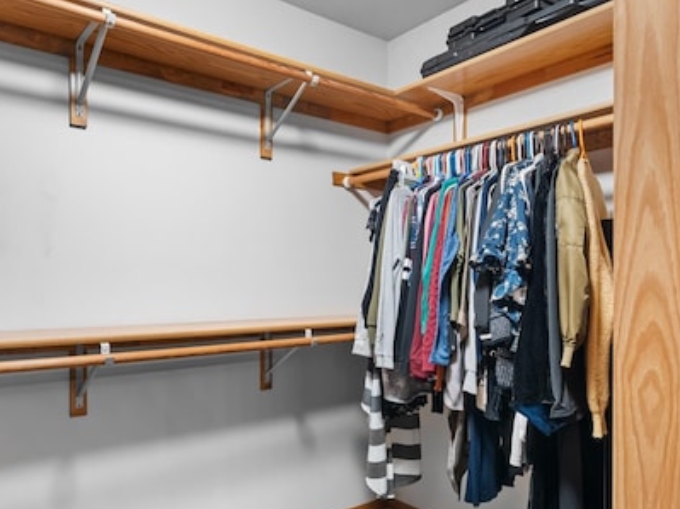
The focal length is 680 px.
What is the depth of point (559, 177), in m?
1.99
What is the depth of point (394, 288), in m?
2.50
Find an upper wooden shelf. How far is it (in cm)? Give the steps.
Position in the image: (522, 62)
Endpoints: (401, 99), (610, 31)
Size in pixels = √((610 - 401)² + (99 - 31)²) = 220 px
True size ≈ 82.5 cm
Distance = focal length × true size / size in pixels = 680 × 82.5 / 220 = 255.0 cm
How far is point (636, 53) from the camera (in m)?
0.85
